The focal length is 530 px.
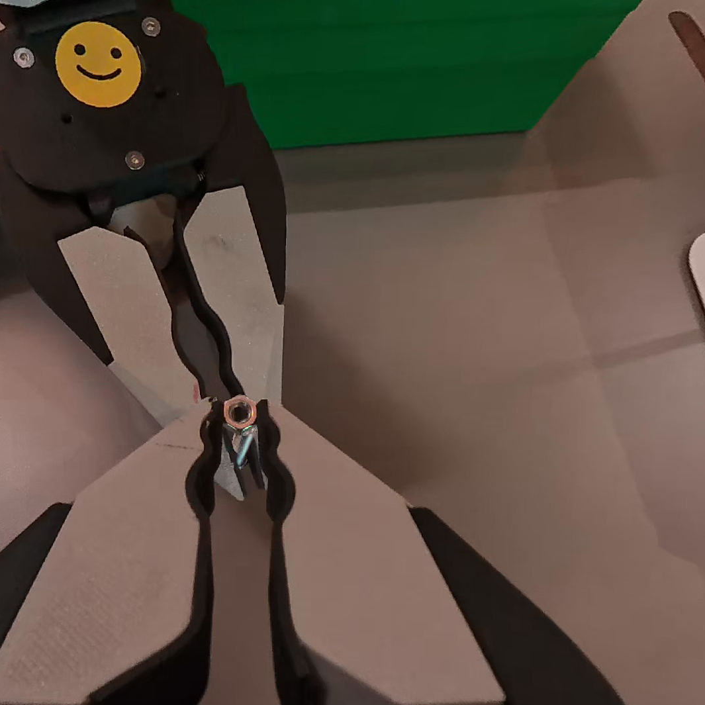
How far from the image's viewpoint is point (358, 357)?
0.992 ft

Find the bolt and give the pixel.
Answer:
(245, 442)

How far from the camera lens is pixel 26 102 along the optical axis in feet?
0.52

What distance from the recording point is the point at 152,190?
0.18 meters

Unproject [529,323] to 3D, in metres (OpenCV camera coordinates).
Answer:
(0.095, -0.012, 0.341)

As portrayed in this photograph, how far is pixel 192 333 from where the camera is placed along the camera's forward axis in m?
0.28

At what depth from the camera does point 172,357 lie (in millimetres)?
167

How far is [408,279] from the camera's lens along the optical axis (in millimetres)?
336

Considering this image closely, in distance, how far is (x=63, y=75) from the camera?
6.51 inches

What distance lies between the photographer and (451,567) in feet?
0.27

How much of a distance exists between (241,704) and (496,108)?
368 millimetres

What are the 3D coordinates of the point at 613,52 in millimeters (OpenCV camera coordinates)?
(174, -203, 476)

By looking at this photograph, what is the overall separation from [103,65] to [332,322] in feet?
0.55
